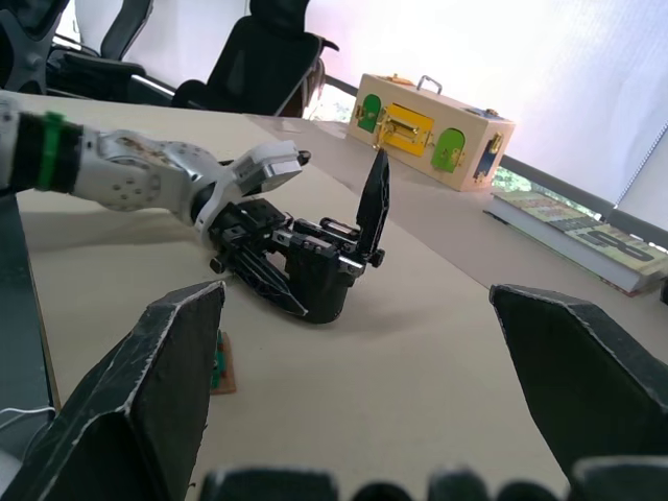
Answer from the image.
> How far away from the viewer does pixel (x=577, y=145) sit? Roughly is fine. Spell it out.
Eighty-eight centimetres.
> What is the distance between pixel (x=377, y=338) and pixel (x=577, y=145), measured point to point? Roughly is fine. Spell it out.
Eighty-one centimetres.
> Who's closer to the camera, pixel (x=435, y=434) or pixel (x=494, y=98)?
Pixel (x=435, y=434).
> What's the range from the camera to pixel (x=377, y=338)? Roughly is fine. Spell it out.
Thirty-two centimetres.
> In the actual world, pixel (x=435, y=434) is how far from pixel (x=494, y=98)? Roughly is fine. Spell it out.
Ninety-seven centimetres.
